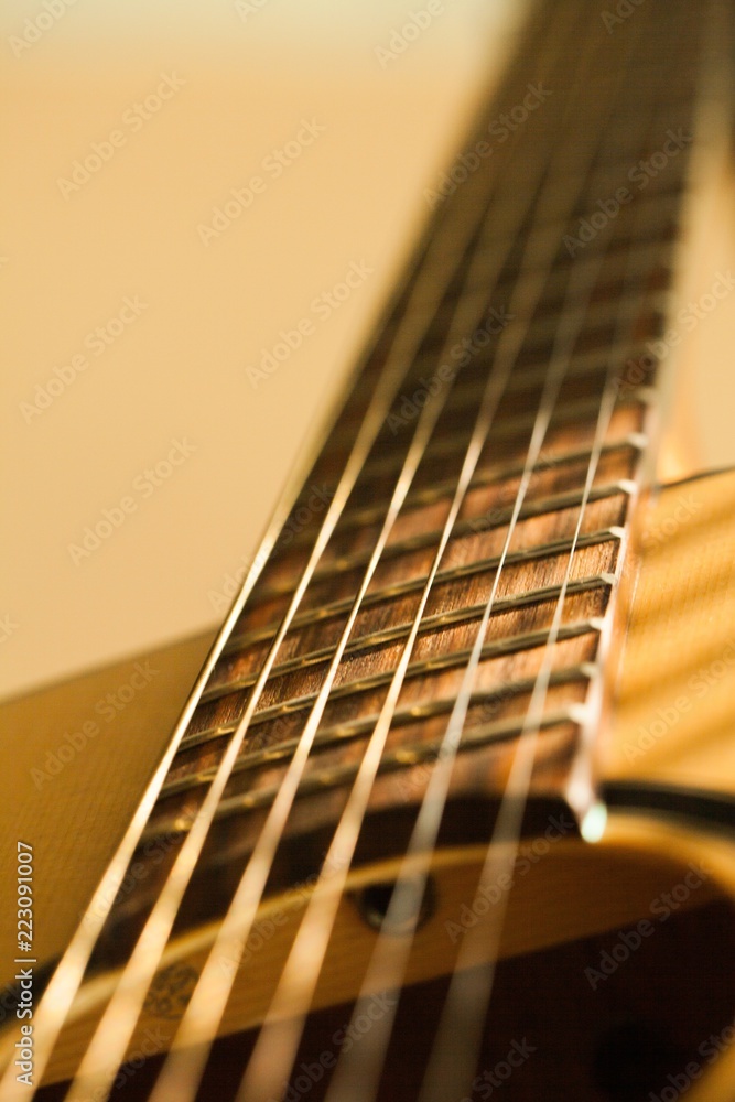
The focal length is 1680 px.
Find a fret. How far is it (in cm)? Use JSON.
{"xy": [350, 768], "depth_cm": 20.3}
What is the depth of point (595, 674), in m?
0.20
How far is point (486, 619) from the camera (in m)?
0.22
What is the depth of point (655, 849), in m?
0.18
